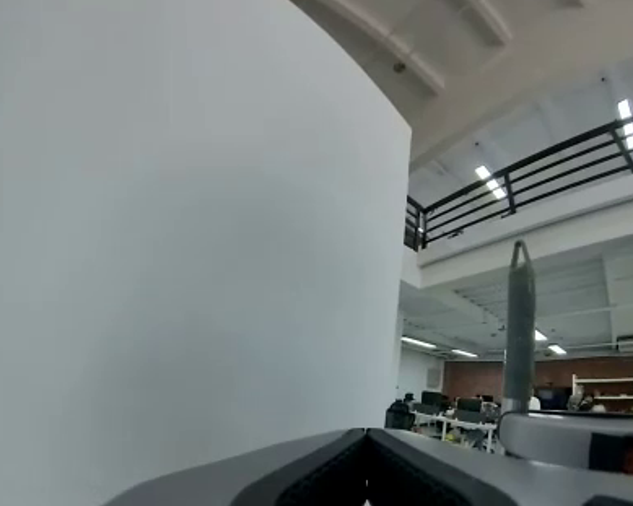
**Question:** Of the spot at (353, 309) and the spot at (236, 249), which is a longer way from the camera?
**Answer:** The spot at (353, 309).

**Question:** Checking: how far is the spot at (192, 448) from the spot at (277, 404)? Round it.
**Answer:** ~0.14 meters.

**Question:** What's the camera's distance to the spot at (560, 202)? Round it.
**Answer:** ~1.49 meters.

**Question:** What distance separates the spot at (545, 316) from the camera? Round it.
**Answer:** ~2.86 meters.

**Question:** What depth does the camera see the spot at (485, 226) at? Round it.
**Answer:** ~2.10 meters.

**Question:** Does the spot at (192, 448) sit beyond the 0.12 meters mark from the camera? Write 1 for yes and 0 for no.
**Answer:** 1

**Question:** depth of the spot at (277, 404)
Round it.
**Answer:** ~0.35 meters.

